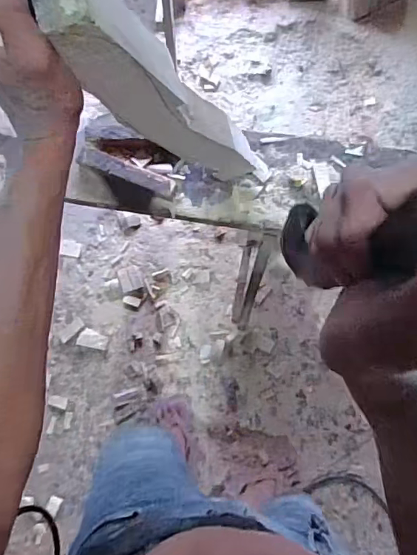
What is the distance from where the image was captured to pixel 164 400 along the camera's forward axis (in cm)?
153.8

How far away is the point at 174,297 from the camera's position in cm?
159.0

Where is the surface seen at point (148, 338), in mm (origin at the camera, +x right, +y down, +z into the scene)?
(-182, 179, 1568)

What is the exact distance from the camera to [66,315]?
1.573 meters

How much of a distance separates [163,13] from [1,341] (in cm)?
132.6

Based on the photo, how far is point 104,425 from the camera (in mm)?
1545

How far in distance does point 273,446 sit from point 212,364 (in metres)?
0.294

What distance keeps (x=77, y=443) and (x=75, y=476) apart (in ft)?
0.271

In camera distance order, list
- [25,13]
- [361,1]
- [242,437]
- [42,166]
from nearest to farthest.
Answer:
[25,13], [42,166], [242,437], [361,1]

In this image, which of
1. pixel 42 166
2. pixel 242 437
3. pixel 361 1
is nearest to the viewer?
pixel 42 166

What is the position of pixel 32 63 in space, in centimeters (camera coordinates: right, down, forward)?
(-12.7, -15.6, 33.6)

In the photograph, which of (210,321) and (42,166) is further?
(210,321)

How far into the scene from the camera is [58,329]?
1564mm

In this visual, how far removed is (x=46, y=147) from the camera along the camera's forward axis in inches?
14.86

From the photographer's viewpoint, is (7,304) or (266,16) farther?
(266,16)

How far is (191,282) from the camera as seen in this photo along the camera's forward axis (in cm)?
159.6

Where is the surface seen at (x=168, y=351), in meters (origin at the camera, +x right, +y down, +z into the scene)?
(-0.119, 0.218, 1.562)

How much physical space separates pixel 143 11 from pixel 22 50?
1.641m

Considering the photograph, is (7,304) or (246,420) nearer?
(7,304)

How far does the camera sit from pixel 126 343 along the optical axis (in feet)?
5.144

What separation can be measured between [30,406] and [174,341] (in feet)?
3.853

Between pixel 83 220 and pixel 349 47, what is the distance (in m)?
1.209

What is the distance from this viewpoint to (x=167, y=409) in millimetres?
1532
